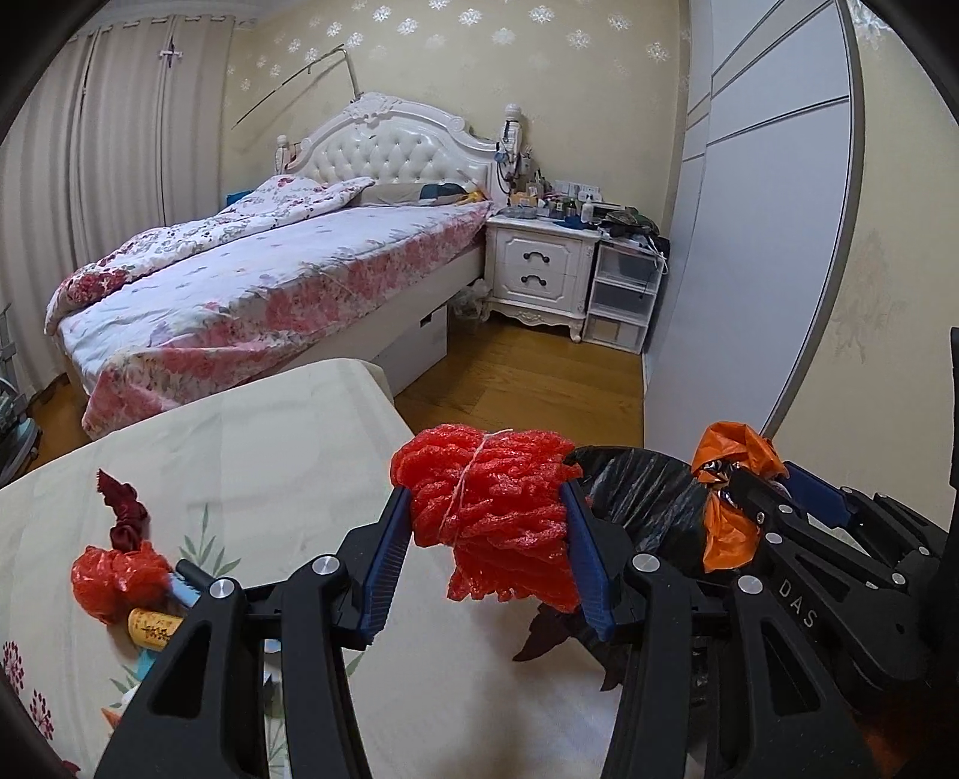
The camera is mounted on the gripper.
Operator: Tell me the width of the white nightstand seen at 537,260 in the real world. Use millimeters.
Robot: ~503 millimeters
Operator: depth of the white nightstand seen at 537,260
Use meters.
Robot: ~1.631 meters
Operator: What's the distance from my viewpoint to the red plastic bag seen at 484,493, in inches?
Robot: ~4.2 inches
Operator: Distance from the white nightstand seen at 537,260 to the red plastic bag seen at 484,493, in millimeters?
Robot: ~1695 millimeters
